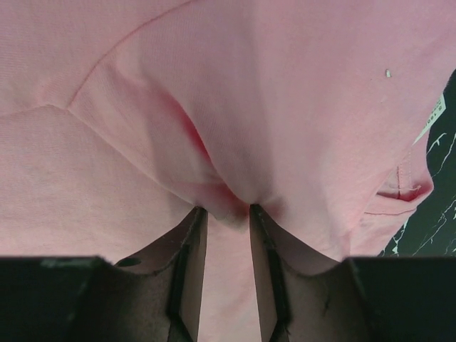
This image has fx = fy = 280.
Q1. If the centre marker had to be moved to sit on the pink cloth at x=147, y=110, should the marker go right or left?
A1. left

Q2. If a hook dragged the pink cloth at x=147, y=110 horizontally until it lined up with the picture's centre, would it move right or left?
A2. right

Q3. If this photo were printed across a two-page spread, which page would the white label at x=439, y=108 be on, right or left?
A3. right

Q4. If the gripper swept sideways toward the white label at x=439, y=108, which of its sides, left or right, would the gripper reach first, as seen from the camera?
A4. left

